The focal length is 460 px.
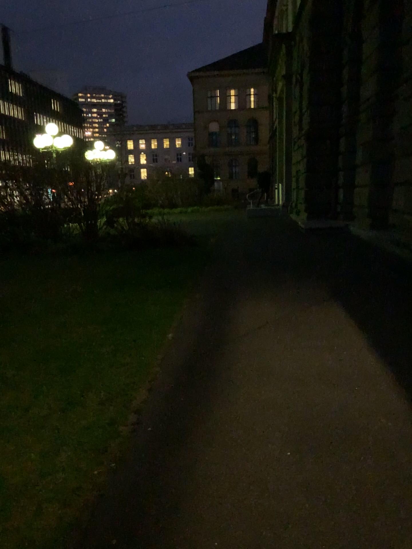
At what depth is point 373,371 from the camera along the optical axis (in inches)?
137

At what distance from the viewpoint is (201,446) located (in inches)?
102

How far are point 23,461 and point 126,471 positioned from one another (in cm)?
58

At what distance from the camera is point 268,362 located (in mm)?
3723

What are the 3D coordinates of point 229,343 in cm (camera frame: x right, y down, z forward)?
(23, 69, 418)

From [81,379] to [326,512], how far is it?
6.91 ft

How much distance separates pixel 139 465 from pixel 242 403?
876 millimetres

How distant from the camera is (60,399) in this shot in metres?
3.19

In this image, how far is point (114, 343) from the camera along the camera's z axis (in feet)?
14.0

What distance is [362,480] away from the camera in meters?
2.23

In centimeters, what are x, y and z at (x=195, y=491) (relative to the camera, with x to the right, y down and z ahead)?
(-5, 109, 222)

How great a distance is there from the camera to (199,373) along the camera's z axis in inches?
141

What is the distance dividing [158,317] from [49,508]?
9.64 feet

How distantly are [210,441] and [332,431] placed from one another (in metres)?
0.72

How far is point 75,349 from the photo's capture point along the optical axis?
412cm

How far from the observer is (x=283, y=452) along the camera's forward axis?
2482 millimetres

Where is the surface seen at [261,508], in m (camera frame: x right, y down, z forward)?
(0.26, 1.10, 2.09)
